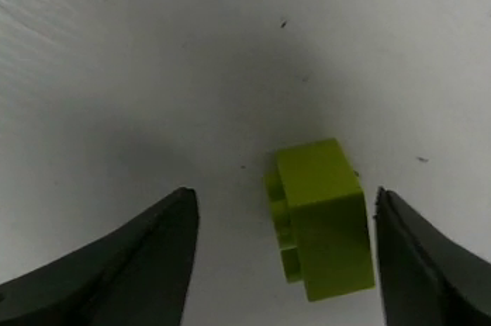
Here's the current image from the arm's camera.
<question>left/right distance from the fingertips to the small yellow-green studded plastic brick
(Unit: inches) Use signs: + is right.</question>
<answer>0.3</answer>
